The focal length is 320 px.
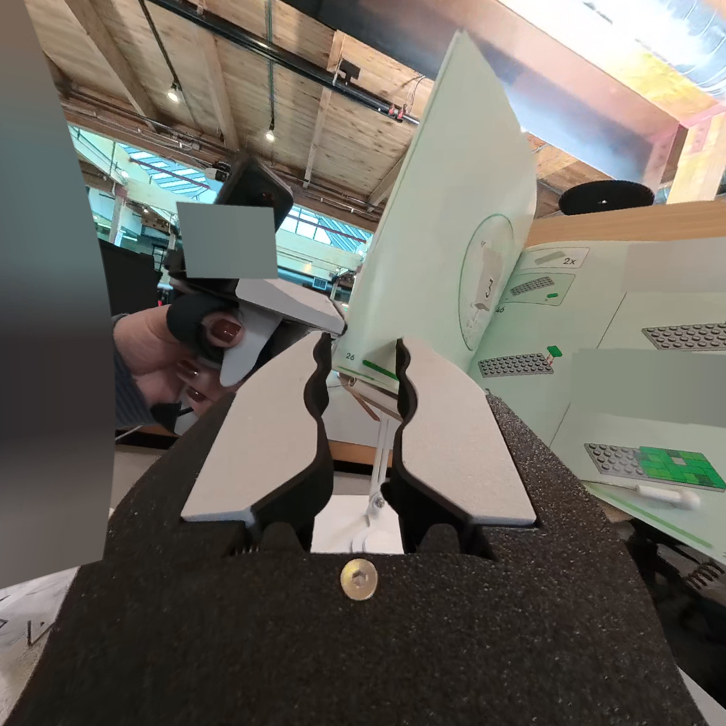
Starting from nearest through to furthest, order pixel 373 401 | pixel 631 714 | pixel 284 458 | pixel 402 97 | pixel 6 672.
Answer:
pixel 631 714 < pixel 284 458 < pixel 6 672 < pixel 373 401 < pixel 402 97

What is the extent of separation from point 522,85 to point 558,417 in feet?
8.347

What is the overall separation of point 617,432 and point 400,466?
18.8 cm

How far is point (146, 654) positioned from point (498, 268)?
251 mm

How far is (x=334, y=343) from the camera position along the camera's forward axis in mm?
140

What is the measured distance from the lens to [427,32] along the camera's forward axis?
171.9 centimetres

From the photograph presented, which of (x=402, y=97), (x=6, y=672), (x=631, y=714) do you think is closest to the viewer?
(x=631, y=714)

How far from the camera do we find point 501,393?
0.244 meters

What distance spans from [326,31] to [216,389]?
394.6 cm

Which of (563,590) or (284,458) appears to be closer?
(563,590)

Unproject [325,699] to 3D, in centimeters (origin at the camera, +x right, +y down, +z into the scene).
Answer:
(-0.5, 4.1, 3.9)

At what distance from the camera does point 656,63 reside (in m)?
1.857

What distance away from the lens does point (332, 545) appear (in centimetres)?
33.0

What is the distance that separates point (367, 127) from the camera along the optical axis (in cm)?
398.9

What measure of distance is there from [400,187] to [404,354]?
78 millimetres

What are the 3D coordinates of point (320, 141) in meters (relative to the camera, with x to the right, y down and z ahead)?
(-0.606, -3.159, 4.491)

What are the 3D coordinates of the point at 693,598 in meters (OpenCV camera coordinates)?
(1.451, 1.035, 1.395)

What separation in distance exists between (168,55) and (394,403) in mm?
5396

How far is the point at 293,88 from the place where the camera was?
3.637 metres

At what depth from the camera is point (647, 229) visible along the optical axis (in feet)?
0.749

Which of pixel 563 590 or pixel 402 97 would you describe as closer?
pixel 563 590

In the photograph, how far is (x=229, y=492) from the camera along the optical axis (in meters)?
0.066

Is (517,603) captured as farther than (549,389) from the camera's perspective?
No
